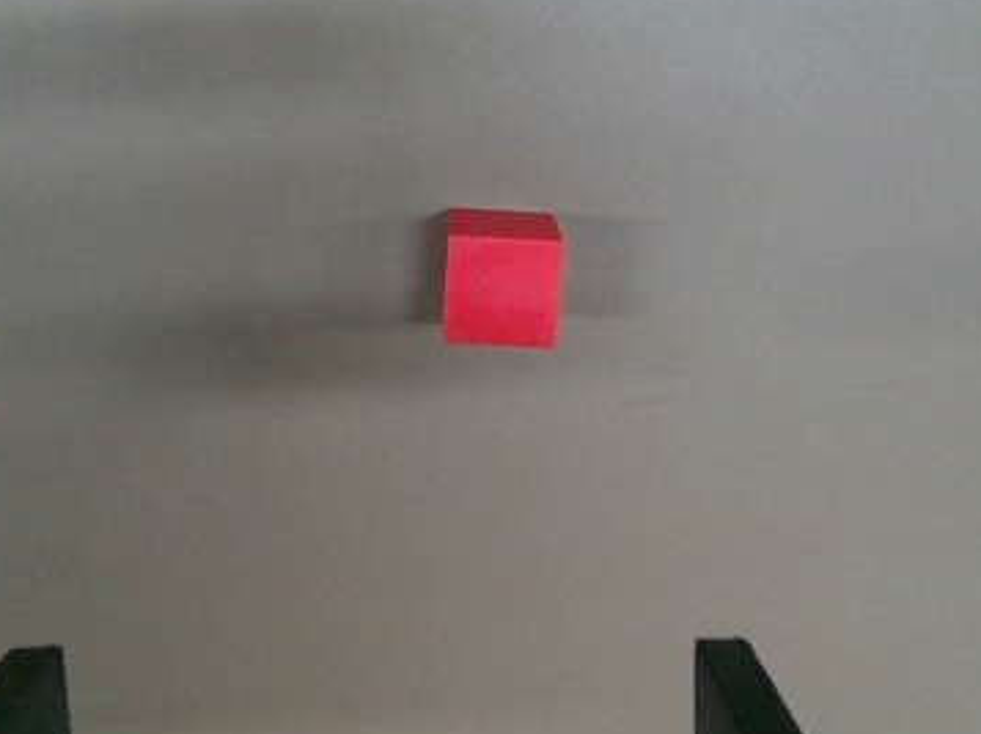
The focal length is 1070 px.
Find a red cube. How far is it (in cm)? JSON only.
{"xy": [506, 254], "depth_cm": 32.4}
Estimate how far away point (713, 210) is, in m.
0.352
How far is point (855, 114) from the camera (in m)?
0.343
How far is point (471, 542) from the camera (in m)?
0.387
